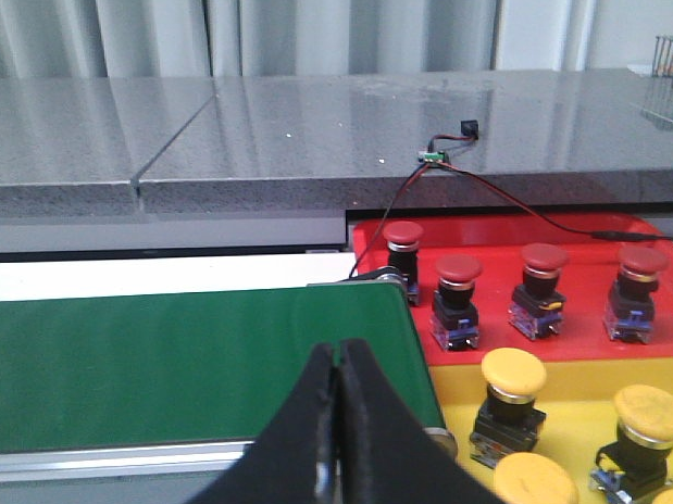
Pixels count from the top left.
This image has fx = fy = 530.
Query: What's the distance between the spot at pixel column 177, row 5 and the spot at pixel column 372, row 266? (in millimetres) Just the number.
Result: 816
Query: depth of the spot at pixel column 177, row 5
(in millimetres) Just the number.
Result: 1068
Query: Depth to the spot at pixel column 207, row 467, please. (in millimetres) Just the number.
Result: 295
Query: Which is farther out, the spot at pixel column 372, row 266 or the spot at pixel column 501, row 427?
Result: spot at pixel column 372, row 266
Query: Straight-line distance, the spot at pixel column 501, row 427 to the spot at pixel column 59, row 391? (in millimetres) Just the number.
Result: 270
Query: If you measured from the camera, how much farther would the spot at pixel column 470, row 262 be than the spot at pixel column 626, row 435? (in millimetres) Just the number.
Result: 137
